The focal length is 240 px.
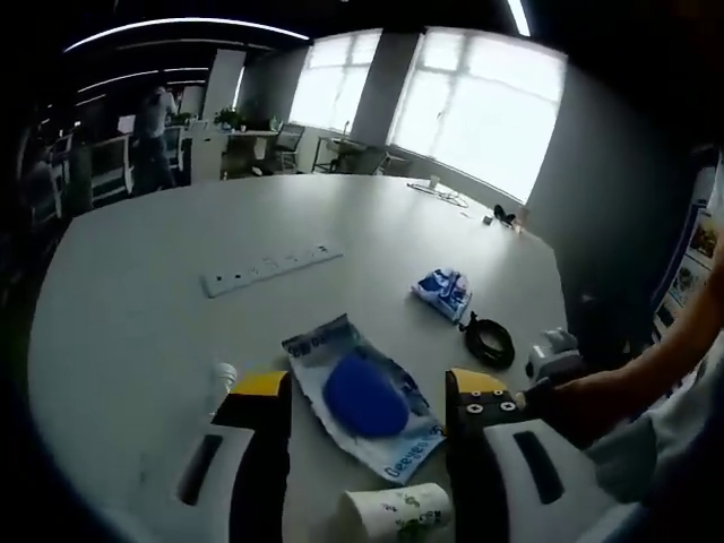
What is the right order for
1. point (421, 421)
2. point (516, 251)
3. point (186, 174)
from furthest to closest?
point (186, 174), point (516, 251), point (421, 421)

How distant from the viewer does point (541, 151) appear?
1.590 meters

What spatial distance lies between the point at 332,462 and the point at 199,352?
0.666 ft

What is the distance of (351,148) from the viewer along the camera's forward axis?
272.3 centimetres

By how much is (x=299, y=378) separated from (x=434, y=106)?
9.280 ft

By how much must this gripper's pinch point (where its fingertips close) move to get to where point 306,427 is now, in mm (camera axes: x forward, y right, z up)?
(80, -64, -116)

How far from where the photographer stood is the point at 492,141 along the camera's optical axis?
74.52 inches

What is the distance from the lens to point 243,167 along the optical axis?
10.608 feet

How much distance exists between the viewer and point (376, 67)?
232.0 cm

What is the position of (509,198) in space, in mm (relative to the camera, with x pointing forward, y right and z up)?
(1944, 1356, 677)

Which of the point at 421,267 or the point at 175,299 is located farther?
the point at 421,267

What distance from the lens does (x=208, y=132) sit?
207.0 centimetres

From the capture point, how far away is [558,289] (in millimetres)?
728

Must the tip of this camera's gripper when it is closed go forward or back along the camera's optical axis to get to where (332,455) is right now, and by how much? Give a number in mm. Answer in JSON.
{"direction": "forward", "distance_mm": 60}

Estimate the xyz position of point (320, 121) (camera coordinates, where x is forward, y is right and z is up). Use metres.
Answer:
(3.293, -0.788, 2.391)

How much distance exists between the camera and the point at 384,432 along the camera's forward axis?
0.212 metres

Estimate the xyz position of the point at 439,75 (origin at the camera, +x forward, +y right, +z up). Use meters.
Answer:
(1.943, 0.794, 2.184)

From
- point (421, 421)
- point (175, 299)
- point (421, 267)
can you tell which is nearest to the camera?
point (421, 421)

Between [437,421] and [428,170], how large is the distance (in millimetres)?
2587

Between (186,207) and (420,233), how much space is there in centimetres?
72.2

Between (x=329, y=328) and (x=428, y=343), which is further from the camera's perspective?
(x=428, y=343)

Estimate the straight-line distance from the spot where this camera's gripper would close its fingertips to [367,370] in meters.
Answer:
0.170

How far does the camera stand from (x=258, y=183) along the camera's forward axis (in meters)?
0.780

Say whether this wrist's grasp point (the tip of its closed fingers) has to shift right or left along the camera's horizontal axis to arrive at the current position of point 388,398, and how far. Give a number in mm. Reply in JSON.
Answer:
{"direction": "right", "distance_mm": 25}

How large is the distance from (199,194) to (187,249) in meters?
0.350

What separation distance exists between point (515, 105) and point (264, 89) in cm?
513.3

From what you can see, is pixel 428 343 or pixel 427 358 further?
pixel 428 343
